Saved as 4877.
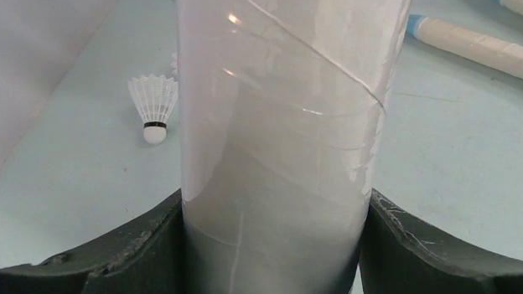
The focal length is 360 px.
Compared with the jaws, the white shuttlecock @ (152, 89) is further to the left in the image.
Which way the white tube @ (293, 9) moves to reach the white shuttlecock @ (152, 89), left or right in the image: left.
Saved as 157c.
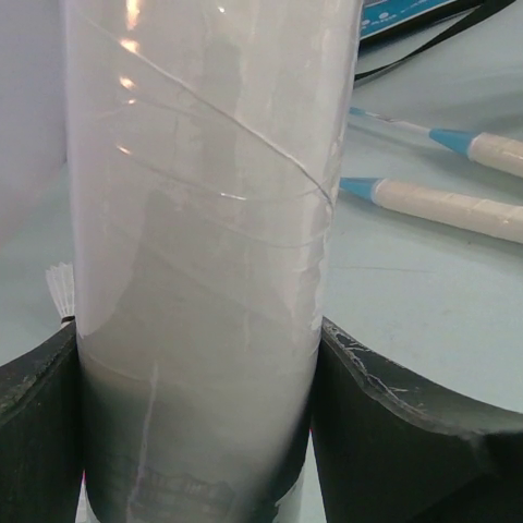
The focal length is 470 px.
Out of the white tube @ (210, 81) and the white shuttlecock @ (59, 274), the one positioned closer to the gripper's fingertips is the white tube.
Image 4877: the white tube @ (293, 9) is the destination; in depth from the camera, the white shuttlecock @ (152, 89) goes closer
